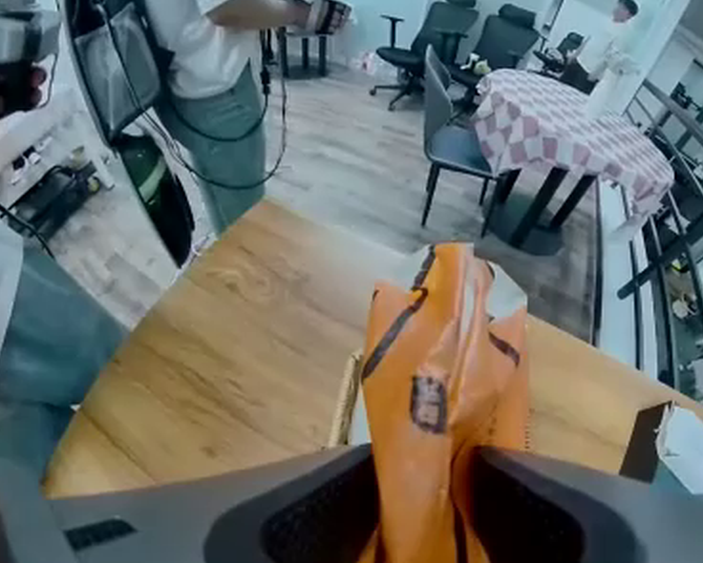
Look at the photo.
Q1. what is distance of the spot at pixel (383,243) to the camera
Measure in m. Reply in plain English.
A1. Around 1.53 meters.

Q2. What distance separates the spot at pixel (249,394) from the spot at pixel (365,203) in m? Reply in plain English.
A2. They're about 1.51 meters apart.

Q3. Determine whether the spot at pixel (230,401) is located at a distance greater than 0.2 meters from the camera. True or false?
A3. true

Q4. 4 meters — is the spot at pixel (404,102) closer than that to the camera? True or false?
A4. true

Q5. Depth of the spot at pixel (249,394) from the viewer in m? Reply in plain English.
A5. Estimated at 0.33 meters.

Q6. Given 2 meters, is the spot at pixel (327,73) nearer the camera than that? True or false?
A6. false

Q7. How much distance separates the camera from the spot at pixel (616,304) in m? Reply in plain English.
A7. About 1.12 meters.

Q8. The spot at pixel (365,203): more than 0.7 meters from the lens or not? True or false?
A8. true

